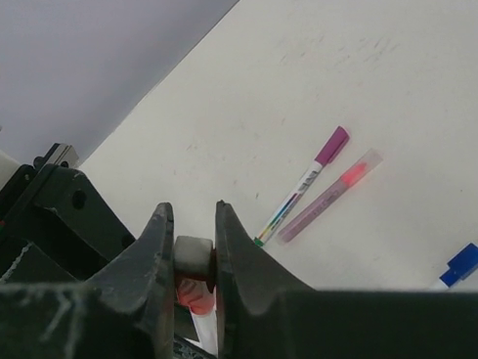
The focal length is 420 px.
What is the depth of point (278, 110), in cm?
47.4
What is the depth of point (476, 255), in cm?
28.5
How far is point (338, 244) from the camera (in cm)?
35.6
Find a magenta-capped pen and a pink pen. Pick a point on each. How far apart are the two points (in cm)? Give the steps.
Magenta-capped pen: at (339, 138), depth ≈ 39.9 cm
Pink pen: at (369, 160), depth ≈ 37.3 cm
Offset in the image plane ≈ 2.8 cm
Depth offset = 39.9 - 37.3 = 2.6 cm
Total distance = √(offset in the image plane² + depth offset²) = √(2.8² + 2.6²) = 3.8 cm
